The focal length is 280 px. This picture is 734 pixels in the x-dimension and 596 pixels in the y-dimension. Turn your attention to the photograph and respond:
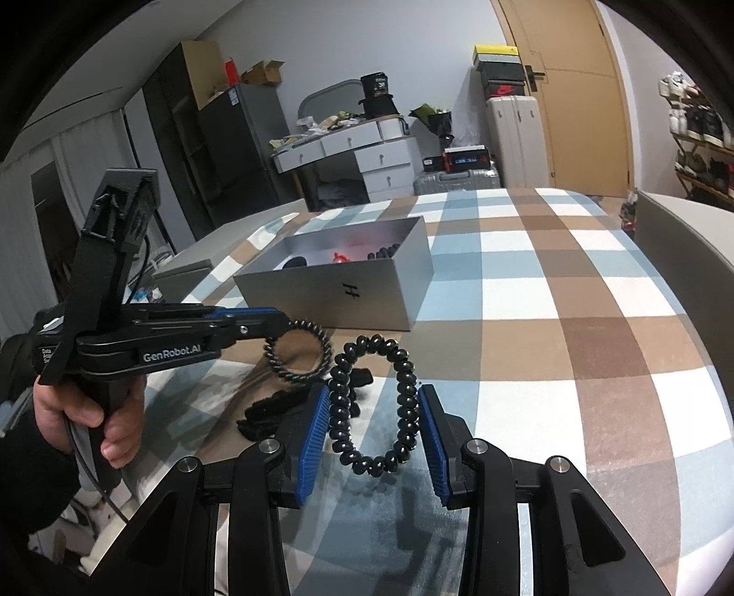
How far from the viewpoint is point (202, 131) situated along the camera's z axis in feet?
5.339

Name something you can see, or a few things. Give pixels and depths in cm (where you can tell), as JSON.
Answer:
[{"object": "checked cloth", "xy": [574, 294], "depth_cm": 20.4}, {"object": "chunkier black beaded bracelet", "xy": [404, 394]}, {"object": "thin black beaded bracelet", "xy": [297, 351]}]

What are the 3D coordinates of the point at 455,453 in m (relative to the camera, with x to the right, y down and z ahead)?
(0.023, 0.039, 0.072)

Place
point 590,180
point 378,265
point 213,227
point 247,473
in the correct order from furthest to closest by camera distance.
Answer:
point 213,227
point 590,180
point 378,265
point 247,473

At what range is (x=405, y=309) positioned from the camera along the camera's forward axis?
0.706ft

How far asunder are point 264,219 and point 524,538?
76.9 centimetres

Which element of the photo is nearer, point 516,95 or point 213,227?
point 516,95

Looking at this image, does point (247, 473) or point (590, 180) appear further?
point (590, 180)

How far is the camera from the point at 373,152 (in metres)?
1.549

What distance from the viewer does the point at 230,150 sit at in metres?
1.711

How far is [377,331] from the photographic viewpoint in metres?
0.239

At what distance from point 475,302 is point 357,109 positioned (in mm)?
2128

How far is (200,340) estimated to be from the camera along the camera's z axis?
12.8 centimetres

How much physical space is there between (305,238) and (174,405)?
0.242 meters

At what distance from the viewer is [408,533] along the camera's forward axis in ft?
0.345

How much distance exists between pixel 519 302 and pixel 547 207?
284 millimetres

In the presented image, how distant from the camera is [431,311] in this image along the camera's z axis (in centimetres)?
24.2

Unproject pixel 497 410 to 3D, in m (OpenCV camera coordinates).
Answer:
(0.071, 0.053, 0.148)
